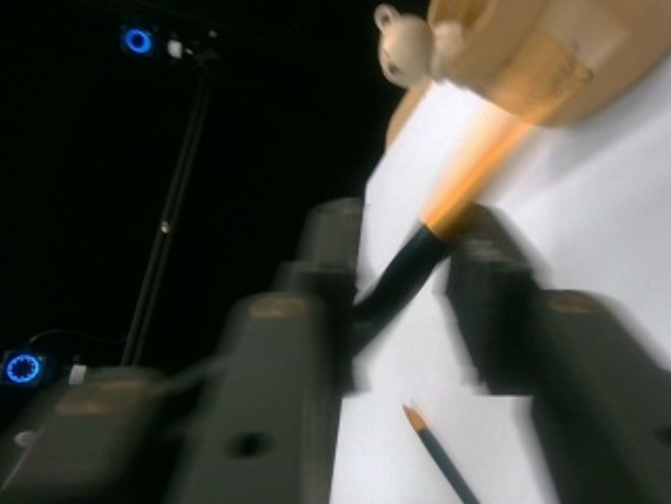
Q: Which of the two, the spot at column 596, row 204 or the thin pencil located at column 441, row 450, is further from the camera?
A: thin pencil located at column 441, row 450
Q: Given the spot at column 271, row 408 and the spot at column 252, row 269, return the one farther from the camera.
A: spot at column 252, row 269
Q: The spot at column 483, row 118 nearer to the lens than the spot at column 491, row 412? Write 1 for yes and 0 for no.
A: 0
